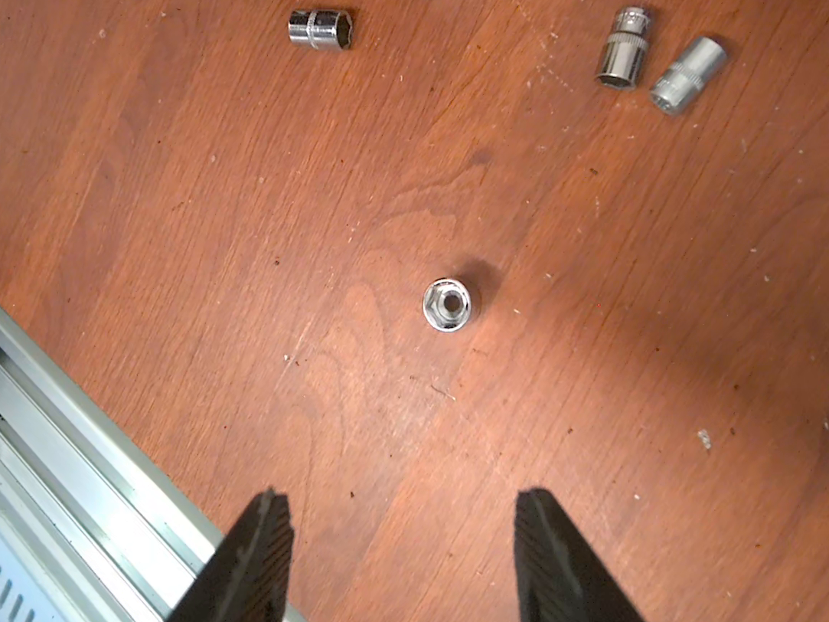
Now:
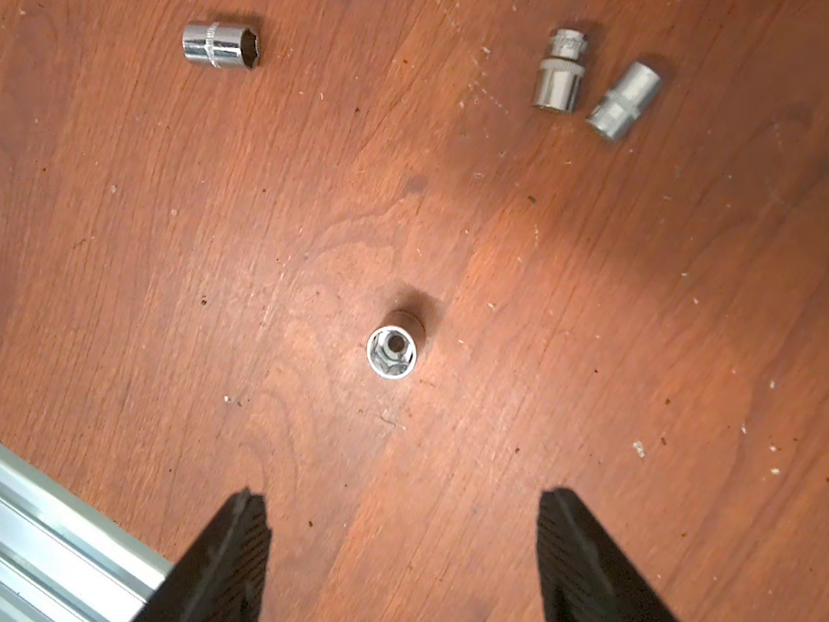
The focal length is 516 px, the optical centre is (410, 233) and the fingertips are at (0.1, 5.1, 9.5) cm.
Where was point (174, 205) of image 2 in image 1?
[262, 174]
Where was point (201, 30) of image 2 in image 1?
[304, 14]
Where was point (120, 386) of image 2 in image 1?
[192, 339]
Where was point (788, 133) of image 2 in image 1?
out of view
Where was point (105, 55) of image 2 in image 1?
[222, 47]
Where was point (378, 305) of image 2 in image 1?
[437, 271]
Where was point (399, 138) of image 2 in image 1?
[468, 114]
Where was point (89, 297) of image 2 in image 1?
[179, 255]
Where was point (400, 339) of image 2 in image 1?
[456, 298]
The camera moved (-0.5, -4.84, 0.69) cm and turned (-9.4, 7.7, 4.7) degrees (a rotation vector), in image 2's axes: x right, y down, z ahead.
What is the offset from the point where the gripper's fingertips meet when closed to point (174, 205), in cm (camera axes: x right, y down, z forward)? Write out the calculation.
Same point in image 1: (262, 174)
Lens distortion: small
With the camera's turn undone = (262, 174) rotated by (9.4, -7.7, -4.7) degrees = (169, 97)
Parallax in y = 97 - 205 = -108 px
Pixels from centre = 97 - 233 = -136 px
Depth = (focal length * move down - pixels from centre * move ahead) / parallax = (516 * (-4.84) - (-136) * 0.69) / (-108) = (-2497.44 - (-93.84)) / (-108) = -2403.6 / (-108) = 22.3 cm
Right of the camera = (x - centre x) * depth / focal length = (174 - 410) * 22.3 / 516 = -10.2 cm
Down from the camera = (y - centre y) * depth / focal length = (205 - 233) * 22.3 / 516 = -1.2 cm
Offset = (right, down, depth) - fingertips = (-10.2, -1.2, 22.3) - (0.1, 5.1, 9.5) = (-10.3, -6.3, 12.8) cm
Between the fingers? no
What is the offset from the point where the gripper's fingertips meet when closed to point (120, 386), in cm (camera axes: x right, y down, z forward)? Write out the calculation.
Same point in image 1: (192, 339)
Lens distortion: small
With the camera's turn undone = (192, 339) rotated by (9.4, -7.7, -4.7) degrees = (118, 278)
Parallax in y = 278 - 386 = -108 px
Pixels from centre = 278 - 233 = 45 px
Depth = (focal length * move down - pixels from centre * move ahead) / parallax = (516 * (-4.84) - 45 * 0.69) / (-108) = (-2497.44 - 31.05) / (-108) = -2528.49 / (-108) = 23.4 cm
Right of the camera: about -13.1 cm
Down from the camera: about 6.5 cm
Offset = (right, down, depth) - fingertips = (-13.1, 6.5, 23.4) - (0.1, 5.1, 9.5) = (-13.2, 1.4, 13.9) cm
Between the fingers? no
